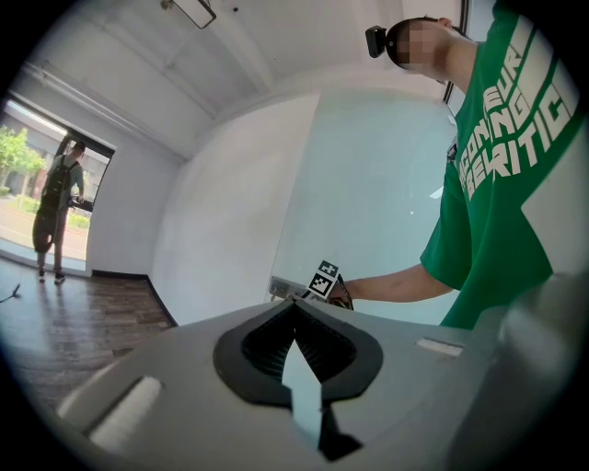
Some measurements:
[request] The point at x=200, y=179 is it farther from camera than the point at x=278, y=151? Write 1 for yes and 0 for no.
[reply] 1
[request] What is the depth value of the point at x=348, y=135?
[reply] about 73.4 cm
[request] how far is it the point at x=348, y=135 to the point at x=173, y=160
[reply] about 262.9 cm
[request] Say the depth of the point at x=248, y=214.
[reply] about 88.9 cm
